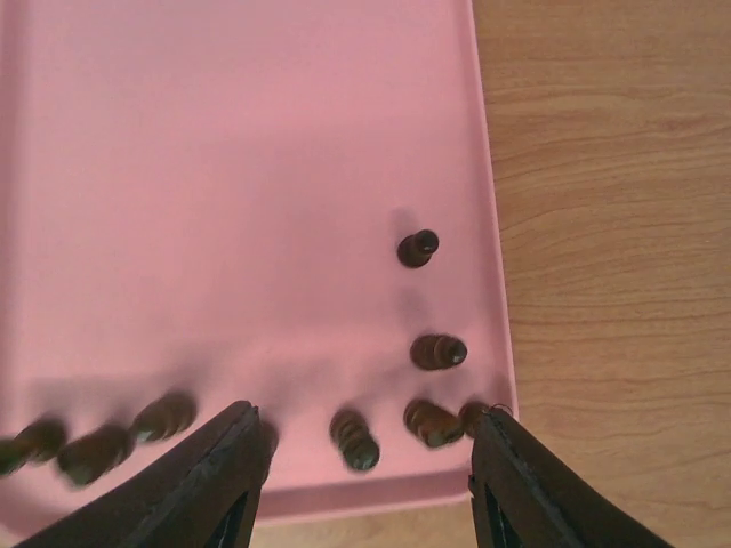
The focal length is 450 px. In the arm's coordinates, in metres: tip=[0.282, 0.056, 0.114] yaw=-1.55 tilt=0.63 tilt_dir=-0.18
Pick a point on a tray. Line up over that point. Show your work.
Tray: pixel (229, 170)
Spot straight below the gripper: (337, 388)
Error right in the picture ≈ -0.053 m
Error up in the picture ≈ 0.100 m
Picture right, in the arm's axes = (cos(yaw), sin(yaw)) = (cos(-1.55), sin(-1.55)) = (0.021, -1.000)
Picture up, in the arm's axes = (-sin(yaw), cos(yaw)) = (1.000, 0.021)
Move = error right × picture right + error up × picture up = -0.053 × (0.021, -1.000) + 0.100 × (1.000, 0.021) = (0.099, 0.055) m
Goal = tip + move = (0.282, 0.056) + (0.099, 0.055) = (0.381, 0.111) m
Distance to move = √(0.099² + 0.055²) = 0.113 m
Lined up to begin with (within 0.02 m)? 0.113 ≥ 0.02, so no
